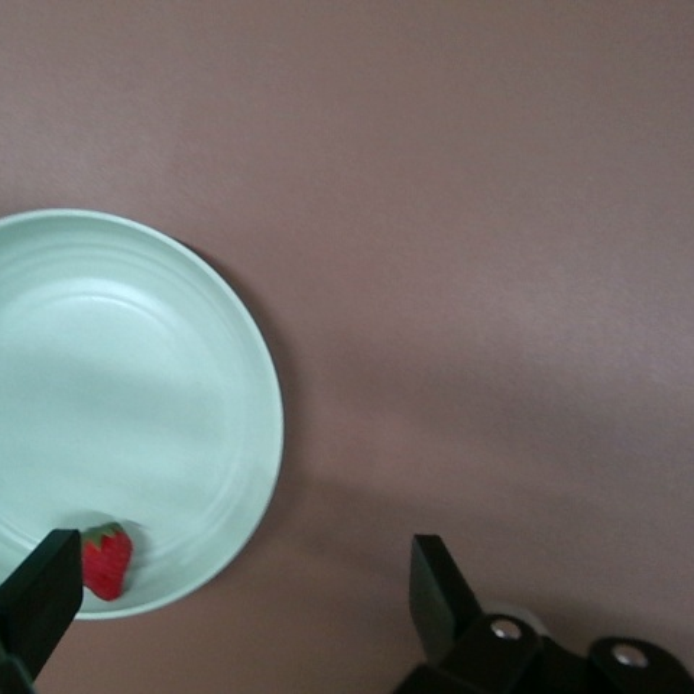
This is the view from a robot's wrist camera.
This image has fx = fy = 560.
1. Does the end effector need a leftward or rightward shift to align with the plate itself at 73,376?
Left
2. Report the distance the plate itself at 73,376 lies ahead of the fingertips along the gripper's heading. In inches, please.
4.9 inches
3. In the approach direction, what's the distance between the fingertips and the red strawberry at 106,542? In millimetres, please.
106 millimetres
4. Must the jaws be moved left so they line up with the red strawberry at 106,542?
Yes
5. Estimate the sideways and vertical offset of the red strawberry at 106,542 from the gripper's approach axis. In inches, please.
3.0 inches to the left, 1.6 inches down
